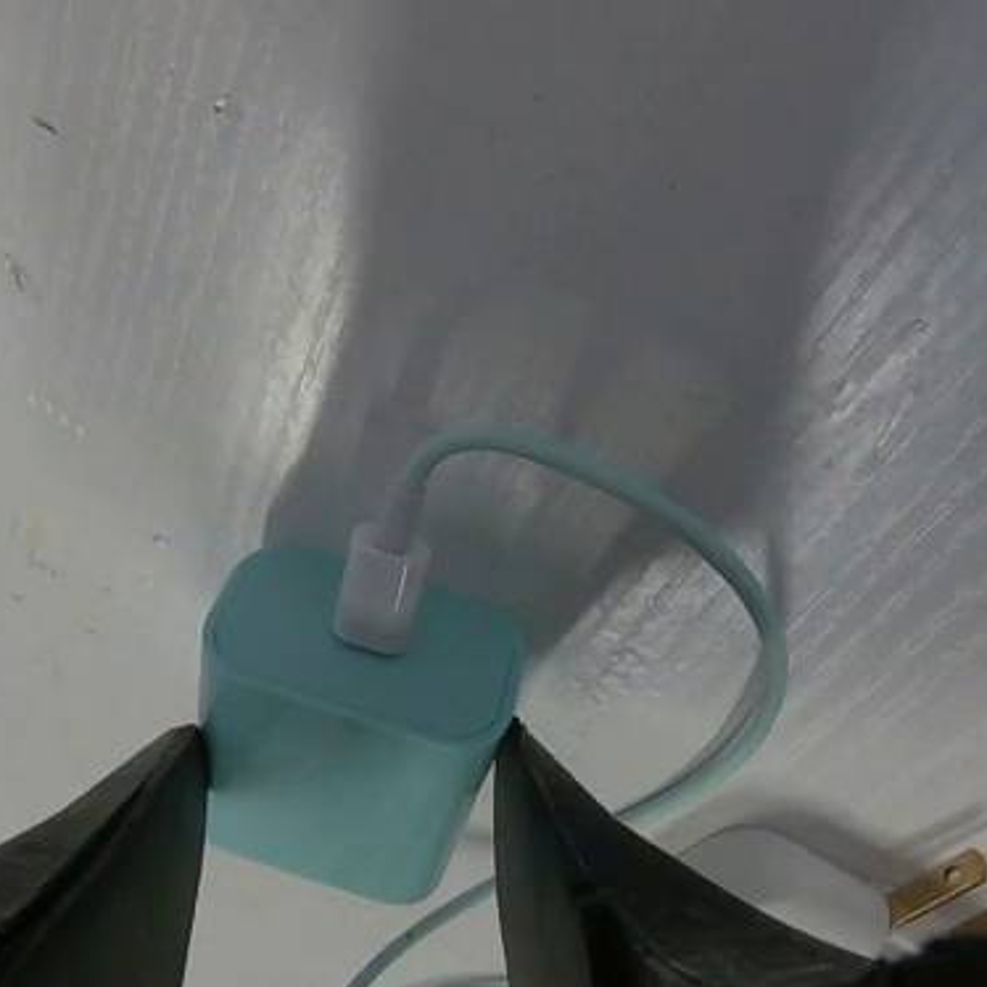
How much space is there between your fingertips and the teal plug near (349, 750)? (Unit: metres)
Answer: 0.017m in a straight line.
